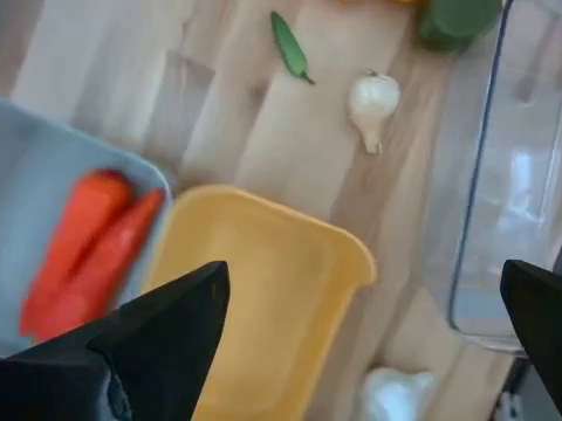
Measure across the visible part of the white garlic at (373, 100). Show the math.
Real size ≈ 4.9 cm
Edges: (361, 135), (382, 75)
Apparent size = √((382 - 361)² + (135 - 75)²) = 64 px
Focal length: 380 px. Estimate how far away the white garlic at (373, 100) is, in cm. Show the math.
Depth = focal length × real size / apparent size = 380 × 4.9 / 64 = 29.1 cm
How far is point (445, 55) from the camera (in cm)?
33.8
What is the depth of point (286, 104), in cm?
32.1
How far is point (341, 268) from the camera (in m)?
0.32
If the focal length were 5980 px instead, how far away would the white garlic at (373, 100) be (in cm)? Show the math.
Depth = focal length × real size / apparent size = 5980 × 4.9 / 64 = 457.8 cm
